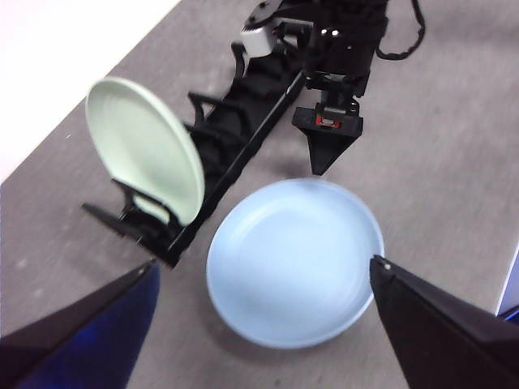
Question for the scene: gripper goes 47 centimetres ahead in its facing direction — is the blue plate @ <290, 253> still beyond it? nope
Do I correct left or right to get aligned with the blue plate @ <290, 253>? right
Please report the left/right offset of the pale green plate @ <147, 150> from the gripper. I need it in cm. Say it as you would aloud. fifteen centimetres to the left
